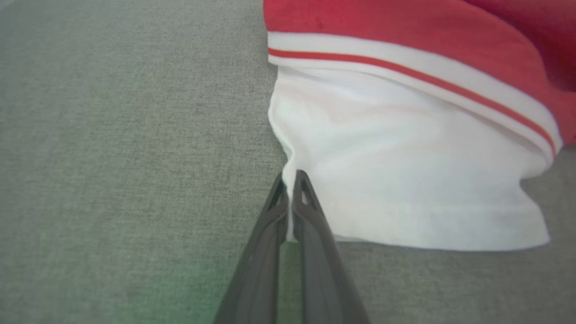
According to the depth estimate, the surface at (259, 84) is 0.125 m from the camera.
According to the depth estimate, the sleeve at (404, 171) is 0.104 m from the camera.
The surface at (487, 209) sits 0.099 m from the camera.
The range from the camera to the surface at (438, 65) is 0.108 m.
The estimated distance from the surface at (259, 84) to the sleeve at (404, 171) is 0.091 m.
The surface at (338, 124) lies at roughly 0.112 m from the camera.
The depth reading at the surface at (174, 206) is 0.096 m.
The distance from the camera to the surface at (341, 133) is 0.111 m.
